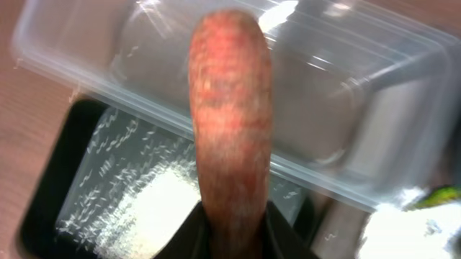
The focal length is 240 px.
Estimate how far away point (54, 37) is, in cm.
19.8
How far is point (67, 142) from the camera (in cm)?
26.6
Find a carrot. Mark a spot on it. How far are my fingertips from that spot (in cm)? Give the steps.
Where the fingertips would meet: at (230, 212), depth ~ 9.5 cm
Carrot: at (229, 58), depth ~ 6.5 cm
Forward = object depth - fingertip depth = 6.5 - 9.5 = -3.0 cm
Right of the fingertips ~ 0.0 cm
Down from the fingertips ~ -5.3 cm
Distance = sqrt(forward**2 + right**2 + down**2) = sqrt((-3.0)**2 + 0.0**2 + (-5.3)**2) = 6.1 cm
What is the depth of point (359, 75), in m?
0.253
